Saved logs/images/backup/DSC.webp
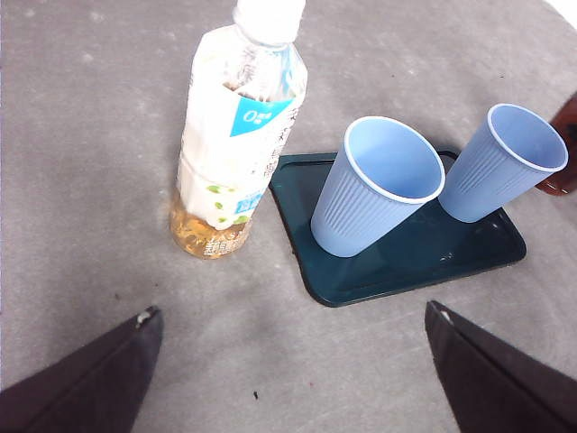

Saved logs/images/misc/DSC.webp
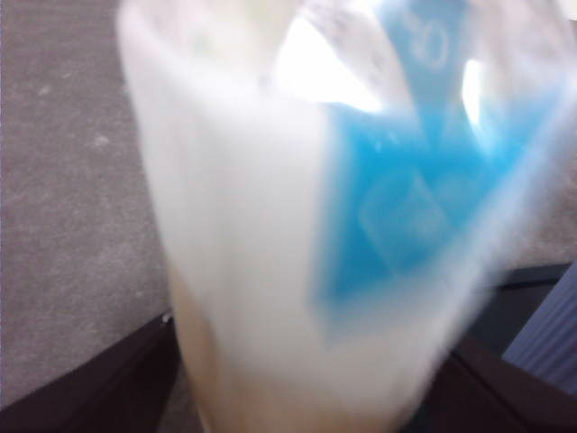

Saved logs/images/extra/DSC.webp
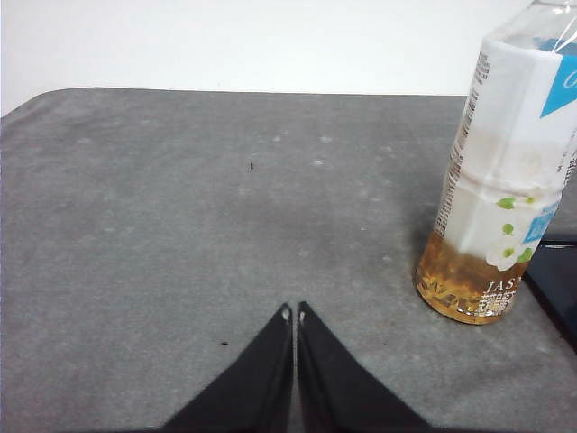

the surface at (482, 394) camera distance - 23 centimeters.
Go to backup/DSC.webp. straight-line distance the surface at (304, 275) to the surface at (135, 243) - 14 centimeters.
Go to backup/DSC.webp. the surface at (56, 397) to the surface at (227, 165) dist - 17 centimeters.
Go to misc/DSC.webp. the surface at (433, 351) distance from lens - 10 centimeters.
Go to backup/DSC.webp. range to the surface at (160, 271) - 32 centimeters.
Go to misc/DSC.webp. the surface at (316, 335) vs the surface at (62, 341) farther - The surface at (316, 335).
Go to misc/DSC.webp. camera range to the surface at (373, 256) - 23 centimeters.
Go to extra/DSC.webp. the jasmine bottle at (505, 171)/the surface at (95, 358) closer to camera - The jasmine bottle at (505, 171).
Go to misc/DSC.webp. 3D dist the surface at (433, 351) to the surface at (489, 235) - 20 centimeters.
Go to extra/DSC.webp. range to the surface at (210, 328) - 26 centimeters.
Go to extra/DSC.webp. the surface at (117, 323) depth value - 27 centimeters.
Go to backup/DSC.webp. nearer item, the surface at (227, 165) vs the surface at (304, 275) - The surface at (227, 165).
